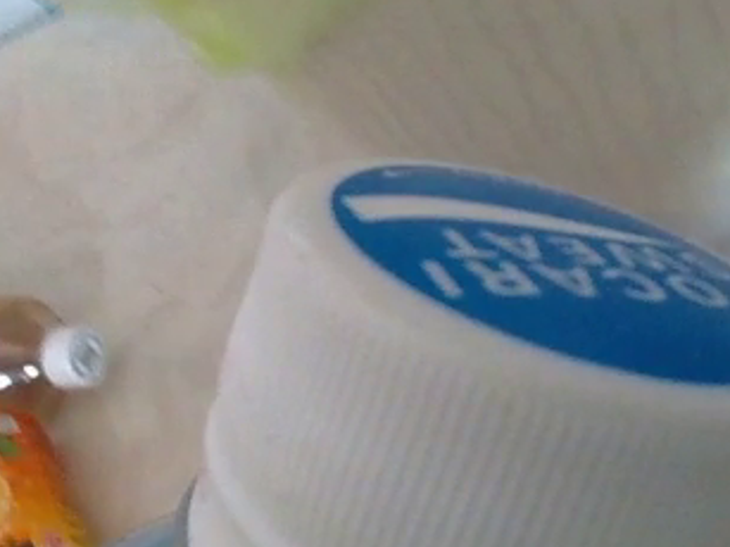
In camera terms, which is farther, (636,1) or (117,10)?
(117,10)

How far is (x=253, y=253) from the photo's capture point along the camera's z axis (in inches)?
19.03

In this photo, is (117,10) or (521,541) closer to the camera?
(521,541)

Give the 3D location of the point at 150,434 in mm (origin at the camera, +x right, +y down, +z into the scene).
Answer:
(-108, 81, 462)

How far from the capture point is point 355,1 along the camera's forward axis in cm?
22.3

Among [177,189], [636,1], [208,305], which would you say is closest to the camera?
[636,1]

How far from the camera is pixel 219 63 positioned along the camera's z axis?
0.28m

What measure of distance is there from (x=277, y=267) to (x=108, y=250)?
19.56 inches

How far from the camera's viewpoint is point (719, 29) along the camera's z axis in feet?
0.83

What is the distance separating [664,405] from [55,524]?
400 mm

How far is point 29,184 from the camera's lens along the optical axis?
0.60 meters

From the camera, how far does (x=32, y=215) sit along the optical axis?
23.09 inches

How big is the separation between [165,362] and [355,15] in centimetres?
29.1

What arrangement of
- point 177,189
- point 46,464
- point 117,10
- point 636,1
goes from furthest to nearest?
point 177,189, point 46,464, point 117,10, point 636,1

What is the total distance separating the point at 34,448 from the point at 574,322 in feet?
1.41

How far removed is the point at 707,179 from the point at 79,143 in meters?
0.41

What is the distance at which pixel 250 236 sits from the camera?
1.607 feet

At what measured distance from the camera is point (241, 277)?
0.48m

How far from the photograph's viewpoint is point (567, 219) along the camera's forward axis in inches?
3.15

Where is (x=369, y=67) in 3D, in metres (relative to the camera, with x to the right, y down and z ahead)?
(0.001, -0.054, 0.253)

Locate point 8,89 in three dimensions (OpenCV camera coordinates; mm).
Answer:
(-256, -132, 665)

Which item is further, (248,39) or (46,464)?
(46,464)
